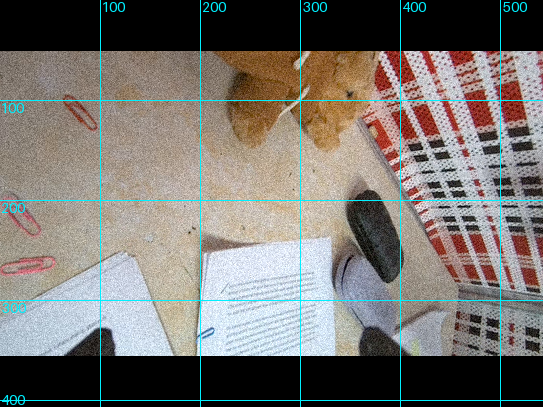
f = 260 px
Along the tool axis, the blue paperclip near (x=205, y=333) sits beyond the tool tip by 4 inches.
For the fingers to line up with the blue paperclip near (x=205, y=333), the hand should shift 1 inch left.
